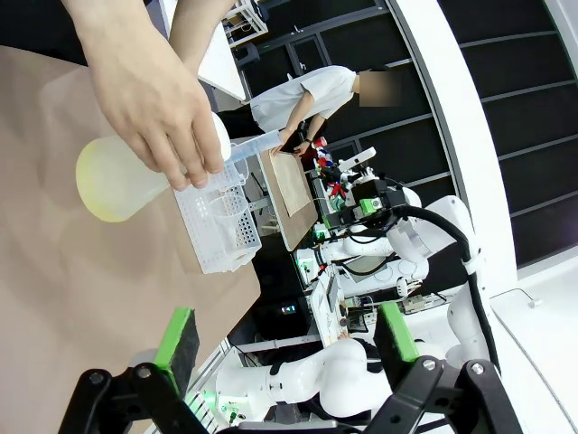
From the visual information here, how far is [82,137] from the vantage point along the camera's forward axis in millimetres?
433

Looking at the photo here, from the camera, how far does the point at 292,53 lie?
4.639 metres

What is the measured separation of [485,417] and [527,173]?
5303mm

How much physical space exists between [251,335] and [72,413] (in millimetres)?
2631

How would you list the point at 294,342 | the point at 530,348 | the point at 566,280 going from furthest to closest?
the point at 566,280, the point at 530,348, the point at 294,342

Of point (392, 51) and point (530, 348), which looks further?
point (392, 51)

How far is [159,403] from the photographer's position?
0.269 feet

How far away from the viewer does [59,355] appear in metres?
0.300

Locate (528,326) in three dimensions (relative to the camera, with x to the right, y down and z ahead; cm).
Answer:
(293.2, 127.0, 306.9)

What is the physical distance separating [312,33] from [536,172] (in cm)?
409.7

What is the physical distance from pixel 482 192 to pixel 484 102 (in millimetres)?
1319

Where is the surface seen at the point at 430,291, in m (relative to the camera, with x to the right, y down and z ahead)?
(2.186, 1.061, 4.629)

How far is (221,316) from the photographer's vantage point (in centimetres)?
70.2

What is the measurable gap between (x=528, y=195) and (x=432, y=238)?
4.760 meters

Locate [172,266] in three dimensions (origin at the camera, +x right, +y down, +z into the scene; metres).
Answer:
(-0.218, 0.082, 0.585)

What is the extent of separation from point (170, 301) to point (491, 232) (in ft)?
15.929

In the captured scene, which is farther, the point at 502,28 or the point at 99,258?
the point at 502,28

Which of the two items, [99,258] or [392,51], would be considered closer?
[99,258]

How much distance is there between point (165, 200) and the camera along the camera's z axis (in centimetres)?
62.3

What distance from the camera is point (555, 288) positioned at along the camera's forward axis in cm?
342.7

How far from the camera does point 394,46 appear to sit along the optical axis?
4.368 m

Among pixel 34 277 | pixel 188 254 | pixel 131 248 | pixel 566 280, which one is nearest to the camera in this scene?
pixel 34 277

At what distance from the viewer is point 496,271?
4.224m
